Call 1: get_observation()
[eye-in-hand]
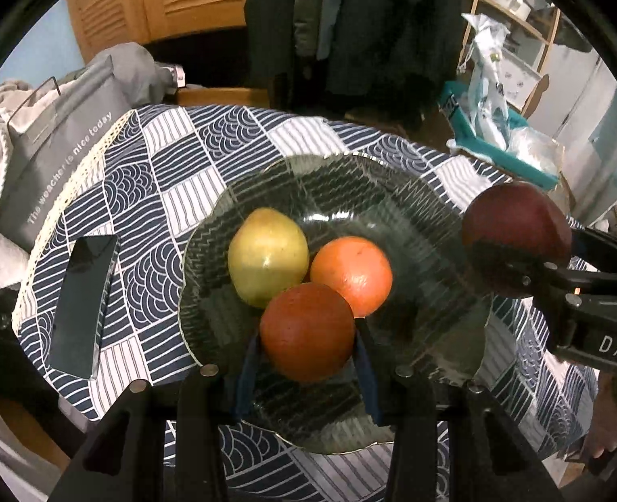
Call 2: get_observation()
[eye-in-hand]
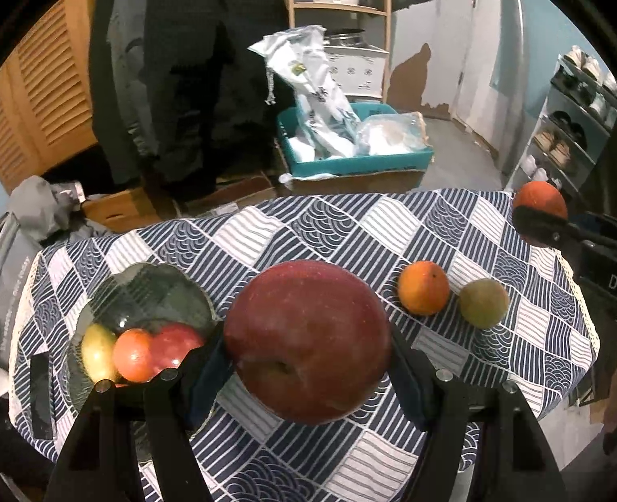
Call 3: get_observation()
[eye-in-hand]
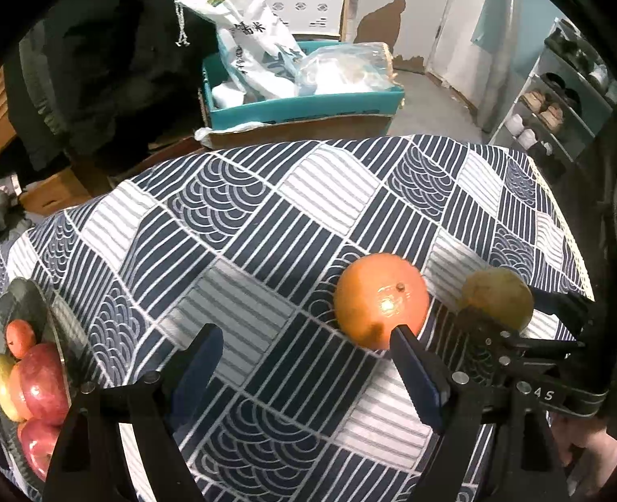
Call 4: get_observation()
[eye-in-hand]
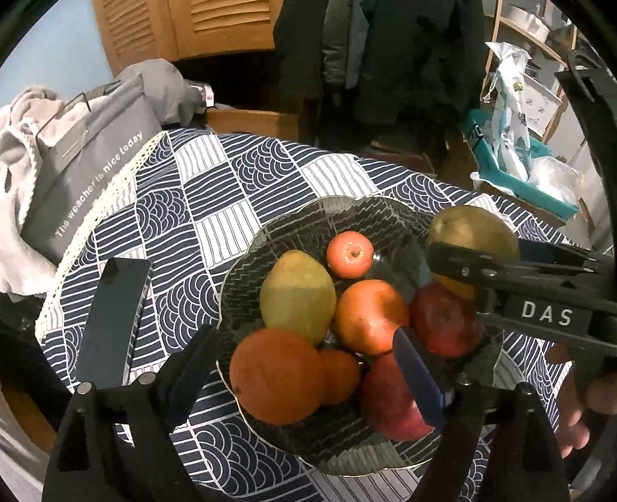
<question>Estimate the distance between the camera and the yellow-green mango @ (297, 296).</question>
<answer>Approximately 18.0 centimeters</answer>
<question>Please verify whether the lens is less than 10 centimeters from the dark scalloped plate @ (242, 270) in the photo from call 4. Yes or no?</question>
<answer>No</answer>
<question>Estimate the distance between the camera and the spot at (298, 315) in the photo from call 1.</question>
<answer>Approximately 9.9 centimeters</answer>
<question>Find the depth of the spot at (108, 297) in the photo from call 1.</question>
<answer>Approximately 18.8 centimeters</answer>
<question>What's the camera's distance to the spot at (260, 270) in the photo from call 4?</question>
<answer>Approximately 22.7 centimeters</answer>
